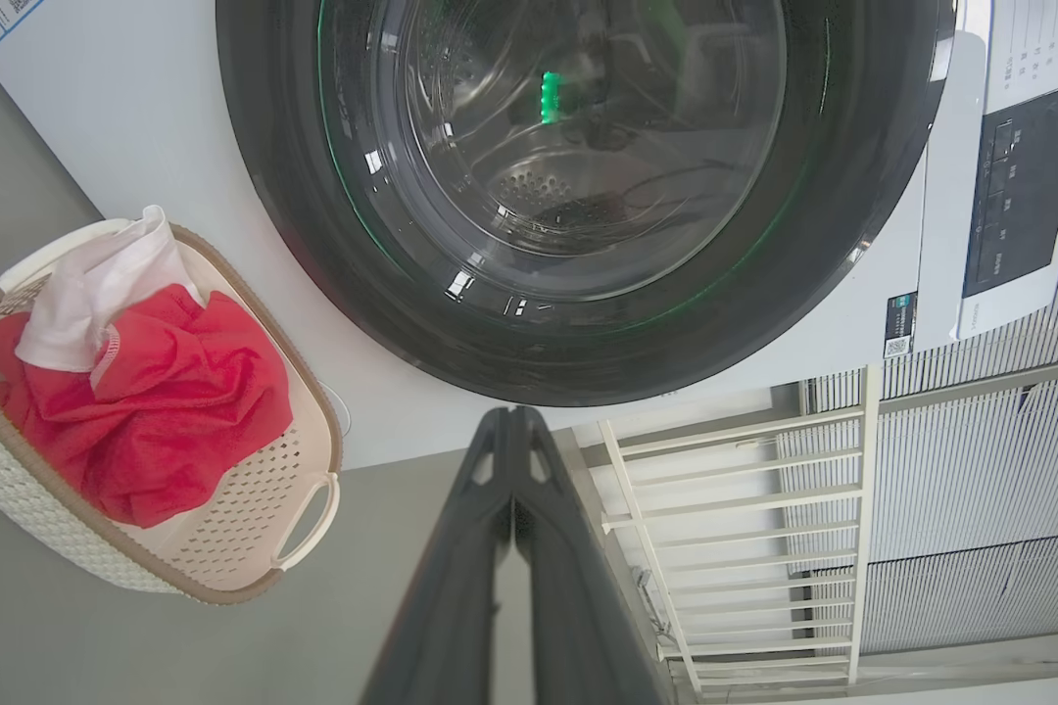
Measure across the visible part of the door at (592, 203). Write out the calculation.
Actual size ≈ 47.5 cm
Endpoints: (264, 203), (896, 203)
Size in the image = 896 - 264 = 632 px
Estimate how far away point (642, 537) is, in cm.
193.0
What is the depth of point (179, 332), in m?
0.34
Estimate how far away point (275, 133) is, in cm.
35.3
